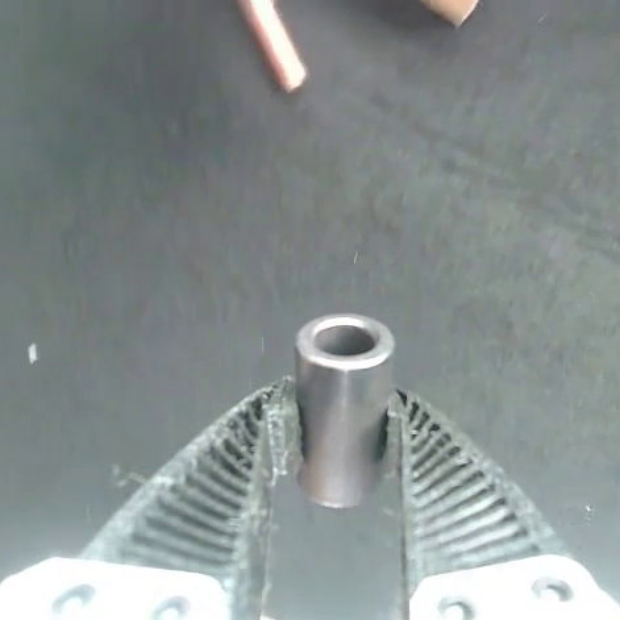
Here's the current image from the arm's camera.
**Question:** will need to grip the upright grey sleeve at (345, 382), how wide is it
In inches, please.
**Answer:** I'd say 0.7 inches.

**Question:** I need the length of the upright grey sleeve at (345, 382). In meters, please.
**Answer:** Estimated 0.042 meters.

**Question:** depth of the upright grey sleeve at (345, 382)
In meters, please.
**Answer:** The upright grey sleeve at (345, 382) sits about 0.115 meters away.

